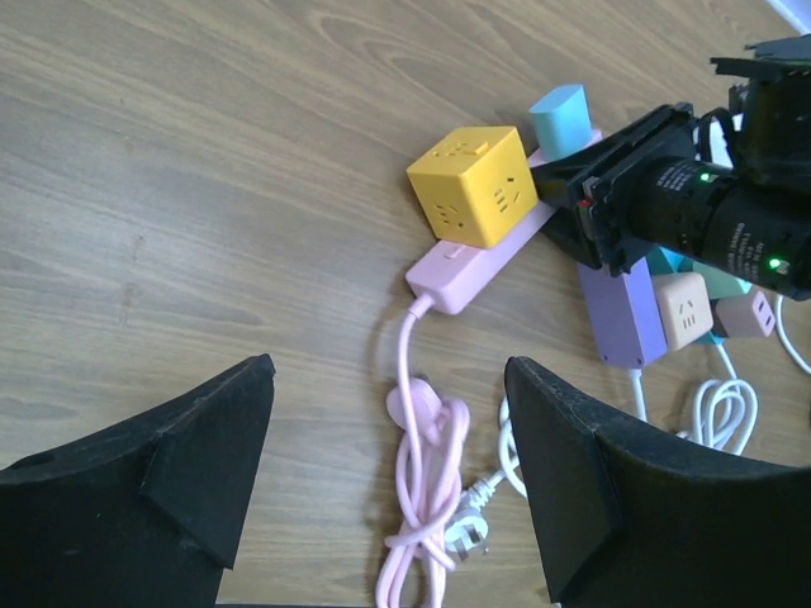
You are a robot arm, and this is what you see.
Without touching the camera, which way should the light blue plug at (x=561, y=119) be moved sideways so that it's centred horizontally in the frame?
left
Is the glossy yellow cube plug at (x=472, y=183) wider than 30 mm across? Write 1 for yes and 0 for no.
1
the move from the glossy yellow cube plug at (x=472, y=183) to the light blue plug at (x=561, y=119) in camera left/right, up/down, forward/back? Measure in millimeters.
right: 71 / up: 58 / forward: 46
